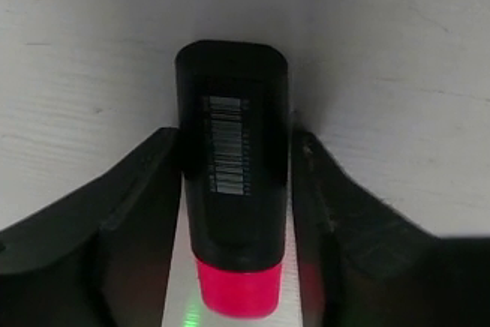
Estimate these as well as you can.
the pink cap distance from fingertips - 5.0 centimeters
